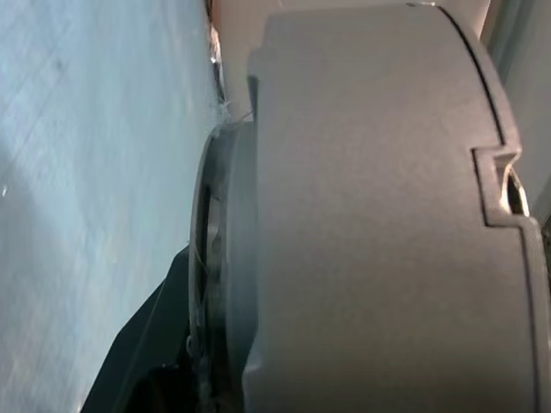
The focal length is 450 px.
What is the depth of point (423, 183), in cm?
6.1
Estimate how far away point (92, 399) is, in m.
0.062
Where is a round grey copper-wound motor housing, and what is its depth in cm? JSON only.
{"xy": [369, 288], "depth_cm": 5.9}
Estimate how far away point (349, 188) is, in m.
0.060
